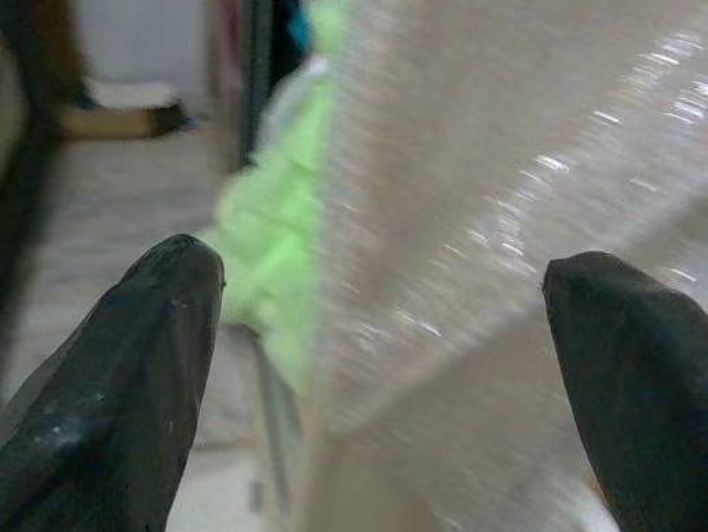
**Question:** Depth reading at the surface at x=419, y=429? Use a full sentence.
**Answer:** The z-distance from the camera to the surface at x=419, y=429 is 0.337 m.

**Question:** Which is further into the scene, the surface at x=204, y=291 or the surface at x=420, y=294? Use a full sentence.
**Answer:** For the surface at x=204, y=291 versus the surface at x=420, y=294, the deeper object is the surface at x=420, y=294.

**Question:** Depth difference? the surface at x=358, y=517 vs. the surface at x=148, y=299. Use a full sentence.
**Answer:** Behind the surface at x=148, y=299, at a greater camera distance, sits the surface at x=358, y=517, by 0.385 m.

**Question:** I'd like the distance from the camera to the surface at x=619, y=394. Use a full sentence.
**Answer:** Measured from the camera, the surface at x=619, y=394 is 0.078 m away.

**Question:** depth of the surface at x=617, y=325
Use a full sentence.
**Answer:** The camera's distance to the surface at x=617, y=325 comes out to 0.078 m.

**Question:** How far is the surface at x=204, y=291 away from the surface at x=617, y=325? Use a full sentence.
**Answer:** The actual distance between the surface at x=204, y=291 and the surface at x=617, y=325 is close to 0.061 m.

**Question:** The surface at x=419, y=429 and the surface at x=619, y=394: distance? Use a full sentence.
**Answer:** distance from the surface at x=419, y=429 to the surface at x=619, y=394 is roughly 0.270 m

